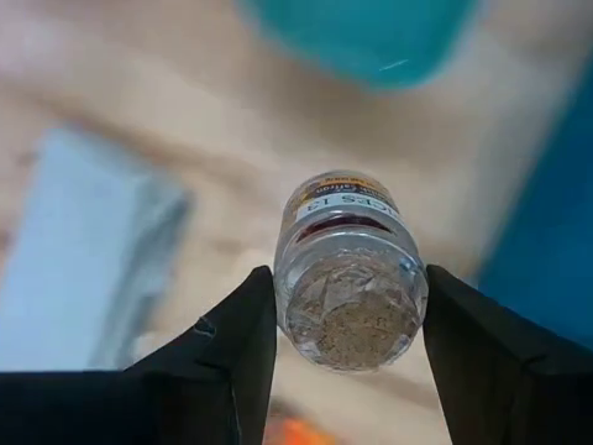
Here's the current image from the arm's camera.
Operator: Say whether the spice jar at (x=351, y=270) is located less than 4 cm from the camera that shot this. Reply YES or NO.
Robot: NO
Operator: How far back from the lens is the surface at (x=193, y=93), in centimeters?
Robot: 25.4 cm
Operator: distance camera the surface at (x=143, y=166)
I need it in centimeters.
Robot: 26.8 cm
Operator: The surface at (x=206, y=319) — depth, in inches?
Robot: 3.0 in
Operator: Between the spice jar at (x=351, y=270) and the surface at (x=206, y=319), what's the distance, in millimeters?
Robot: 34 mm
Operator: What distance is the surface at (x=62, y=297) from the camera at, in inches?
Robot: 10.8 in
